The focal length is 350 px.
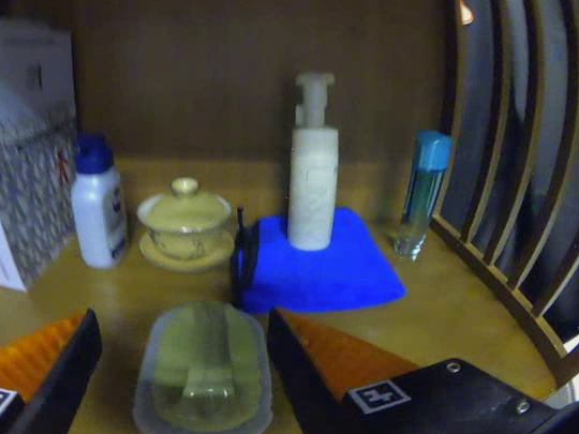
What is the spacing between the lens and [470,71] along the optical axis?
1.047 ft

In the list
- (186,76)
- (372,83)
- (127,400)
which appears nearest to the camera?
(127,400)

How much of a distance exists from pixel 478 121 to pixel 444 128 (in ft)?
0.211

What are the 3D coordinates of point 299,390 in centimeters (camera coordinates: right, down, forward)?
(0.9, 7.2, 11.4)

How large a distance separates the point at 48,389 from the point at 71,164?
31.3 centimetres

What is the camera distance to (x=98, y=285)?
0.884 ft

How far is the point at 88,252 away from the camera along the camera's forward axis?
0.900 ft

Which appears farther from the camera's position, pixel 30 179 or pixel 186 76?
pixel 186 76

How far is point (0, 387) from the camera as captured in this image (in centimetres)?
6.6

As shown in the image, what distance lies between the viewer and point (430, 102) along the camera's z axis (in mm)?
384

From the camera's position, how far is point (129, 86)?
0.320 metres

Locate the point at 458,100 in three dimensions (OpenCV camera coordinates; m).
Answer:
(0.204, -0.137, 0.349)

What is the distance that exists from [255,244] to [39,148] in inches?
8.88

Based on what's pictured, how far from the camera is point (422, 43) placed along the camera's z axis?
0.346 metres

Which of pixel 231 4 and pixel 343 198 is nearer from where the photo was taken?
pixel 231 4

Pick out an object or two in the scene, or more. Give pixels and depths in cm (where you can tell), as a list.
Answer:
- wooden back panel (236, 48): 32.1 cm
- blue cloth (322, 273): 29.8 cm
- clear lidded box (204, 377)
- tabletop (118, 305): 25.3 cm

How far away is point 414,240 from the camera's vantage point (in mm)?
357

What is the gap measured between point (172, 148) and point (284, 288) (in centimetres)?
21.6
